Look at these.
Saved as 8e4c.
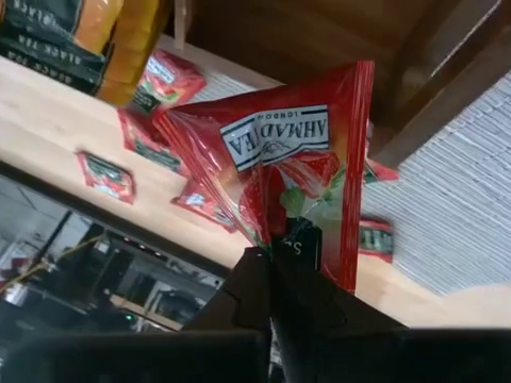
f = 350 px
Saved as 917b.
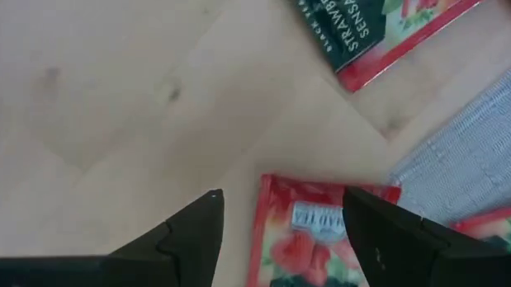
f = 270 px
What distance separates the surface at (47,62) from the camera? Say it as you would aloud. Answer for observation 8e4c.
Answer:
Four inches
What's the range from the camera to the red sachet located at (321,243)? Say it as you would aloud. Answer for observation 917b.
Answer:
Five inches
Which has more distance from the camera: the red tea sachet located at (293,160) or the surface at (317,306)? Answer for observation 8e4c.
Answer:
The red tea sachet located at (293,160)
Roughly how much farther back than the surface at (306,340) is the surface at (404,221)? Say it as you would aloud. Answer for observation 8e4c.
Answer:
Eight inches
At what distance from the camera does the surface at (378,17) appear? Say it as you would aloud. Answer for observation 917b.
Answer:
Four inches
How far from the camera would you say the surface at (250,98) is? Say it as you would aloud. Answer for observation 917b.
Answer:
Four inches
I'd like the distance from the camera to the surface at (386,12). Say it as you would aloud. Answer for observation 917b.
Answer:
Four inches
